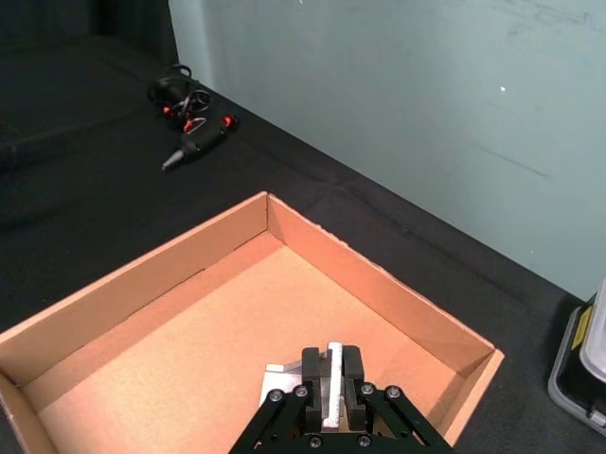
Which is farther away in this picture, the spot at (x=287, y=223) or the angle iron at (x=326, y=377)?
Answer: the spot at (x=287, y=223)
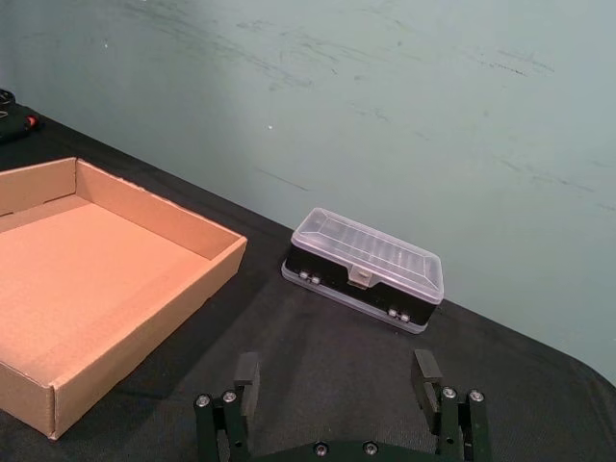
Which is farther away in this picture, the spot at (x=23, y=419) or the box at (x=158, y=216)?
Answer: the box at (x=158, y=216)
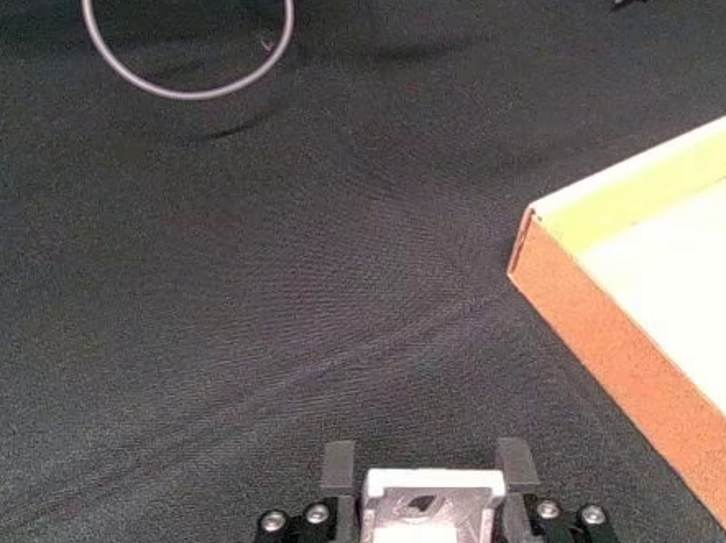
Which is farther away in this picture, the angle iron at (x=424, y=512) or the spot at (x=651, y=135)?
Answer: the spot at (x=651, y=135)
